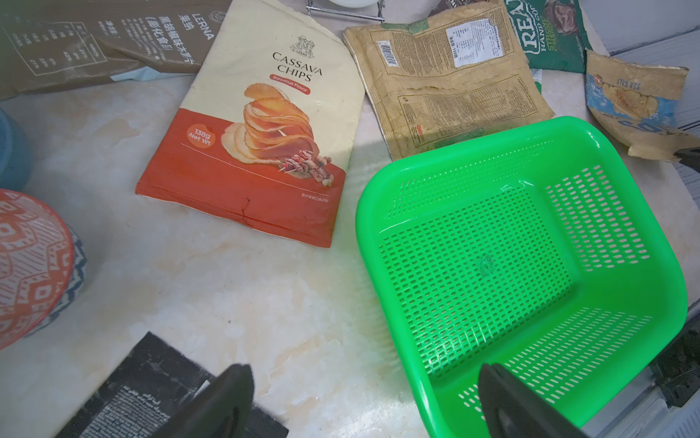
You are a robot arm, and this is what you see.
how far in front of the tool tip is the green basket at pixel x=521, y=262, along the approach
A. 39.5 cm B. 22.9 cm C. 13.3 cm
B
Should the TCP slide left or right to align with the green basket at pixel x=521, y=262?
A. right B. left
A
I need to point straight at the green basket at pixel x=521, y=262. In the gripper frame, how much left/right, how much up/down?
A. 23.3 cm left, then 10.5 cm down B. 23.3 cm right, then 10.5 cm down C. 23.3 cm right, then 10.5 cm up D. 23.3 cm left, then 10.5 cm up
B
